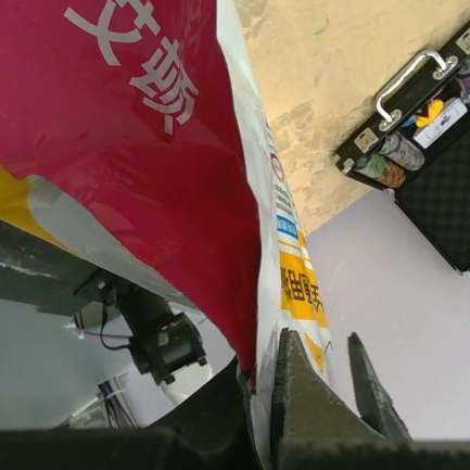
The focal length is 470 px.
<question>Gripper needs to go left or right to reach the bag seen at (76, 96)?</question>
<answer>I'm going with left.</answer>
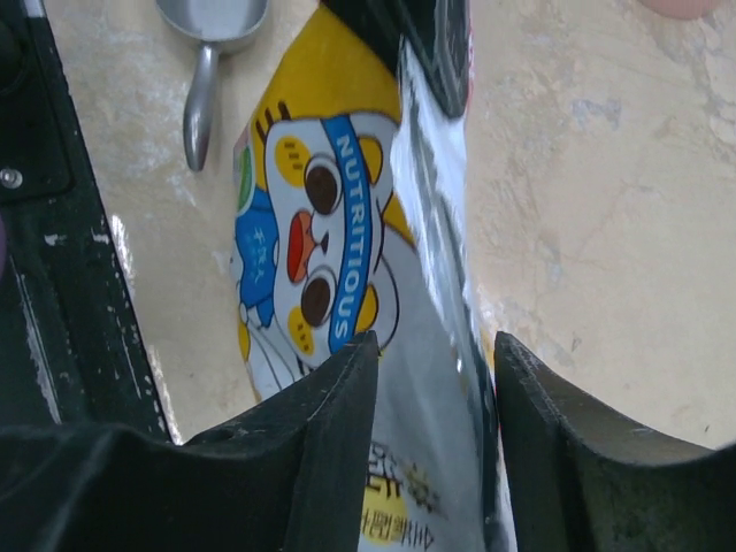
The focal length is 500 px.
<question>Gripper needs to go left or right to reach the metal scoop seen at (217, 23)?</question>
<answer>I'm going with left.</answer>
